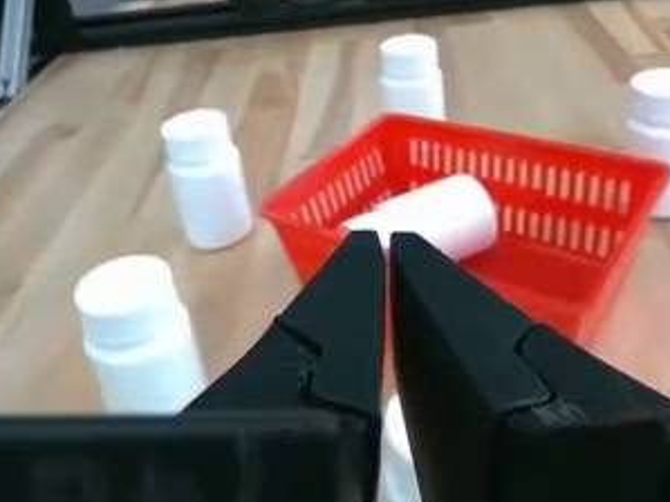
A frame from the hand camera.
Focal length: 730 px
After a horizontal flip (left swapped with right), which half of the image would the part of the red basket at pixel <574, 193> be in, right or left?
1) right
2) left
2)
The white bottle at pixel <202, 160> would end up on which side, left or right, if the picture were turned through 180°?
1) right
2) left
1)
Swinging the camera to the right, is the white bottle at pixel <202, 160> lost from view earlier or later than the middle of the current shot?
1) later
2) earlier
2)
